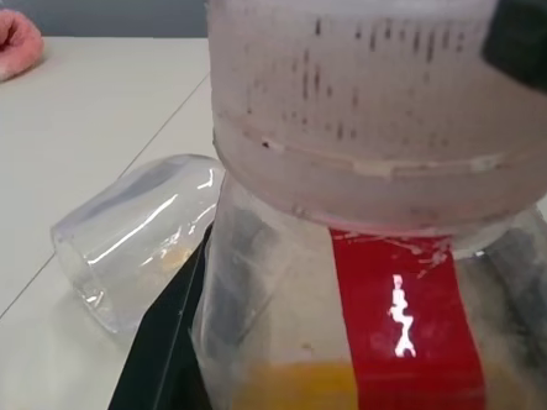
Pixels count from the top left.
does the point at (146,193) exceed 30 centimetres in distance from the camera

no

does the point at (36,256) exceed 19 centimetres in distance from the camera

yes

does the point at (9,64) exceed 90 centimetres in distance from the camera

no

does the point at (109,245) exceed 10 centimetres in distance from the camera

yes

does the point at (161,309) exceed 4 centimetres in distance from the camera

yes

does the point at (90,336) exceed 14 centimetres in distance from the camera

yes

